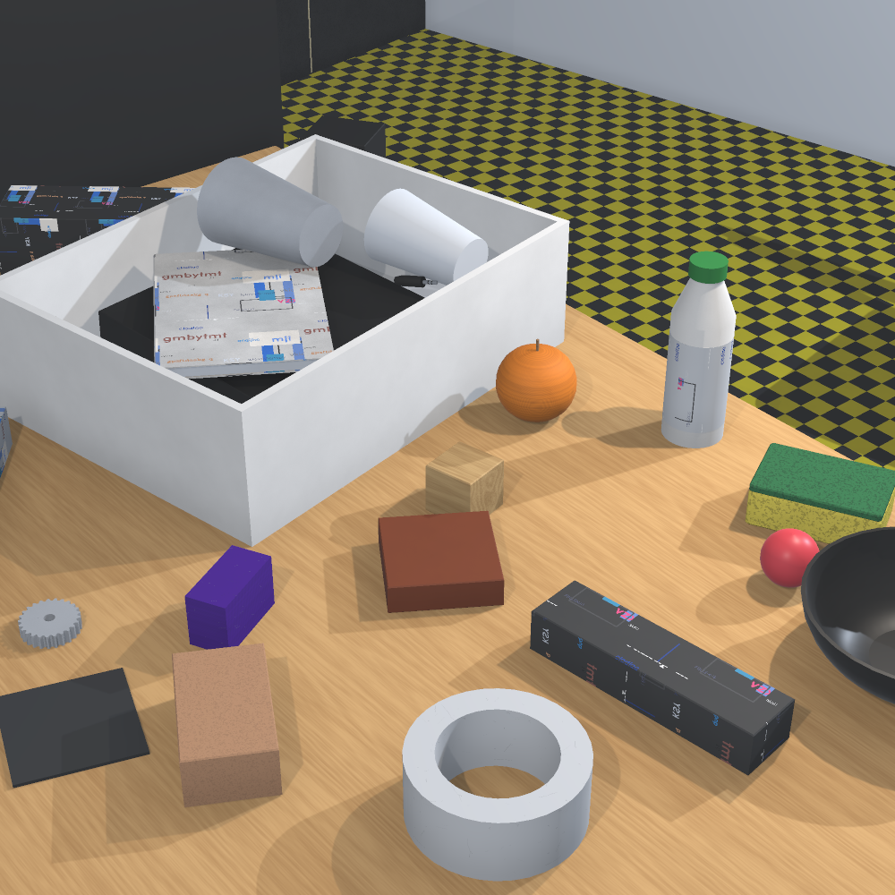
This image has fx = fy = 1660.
Is it more than 2 metres from the camera to the block at (230, 599)? Write 1 for yes and 0 for no.
Answer:
0
Pixel (51, 328) — depth?
Answer:
about 1.30 metres
From the camera, how far is the box at (439, 562)?
Answer:
about 1.20 metres
How far away does the gear at (50, 623) sit from the point where this was shot?
Answer:
about 1.16 metres
which one closer to camera, pixel (319, 179) or pixel (197, 448)?
Answer:
pixel (197, 448)
